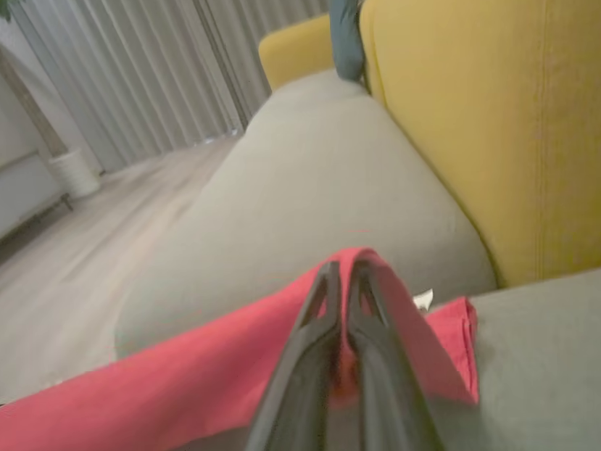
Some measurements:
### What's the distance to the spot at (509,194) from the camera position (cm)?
Approximately 38.7 cm.

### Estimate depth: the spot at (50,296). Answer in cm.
Looks like 161.0 cm.

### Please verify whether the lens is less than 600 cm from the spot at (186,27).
yes

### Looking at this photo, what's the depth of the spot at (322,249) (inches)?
About 19.2 in from the camera.

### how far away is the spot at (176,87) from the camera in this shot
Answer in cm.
Somewhere near 351.2 cm.

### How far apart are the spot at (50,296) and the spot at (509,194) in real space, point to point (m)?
Around 1.817 m.

